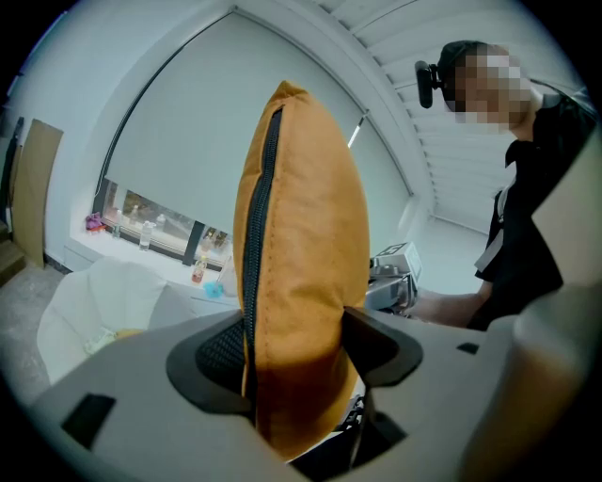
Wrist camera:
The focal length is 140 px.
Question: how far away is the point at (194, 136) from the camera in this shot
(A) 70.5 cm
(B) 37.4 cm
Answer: A

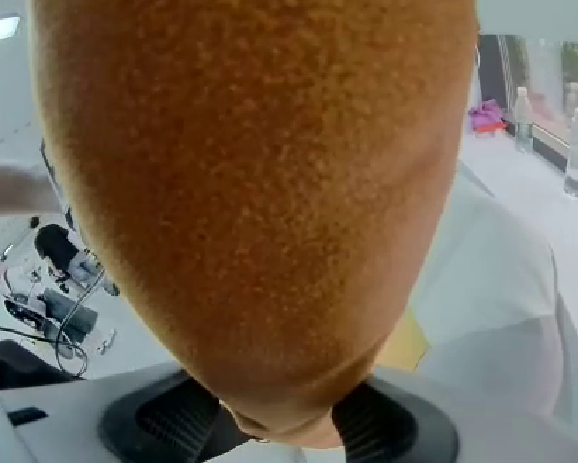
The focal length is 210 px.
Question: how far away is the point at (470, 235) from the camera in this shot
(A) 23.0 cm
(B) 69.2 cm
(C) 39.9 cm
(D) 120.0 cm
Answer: C

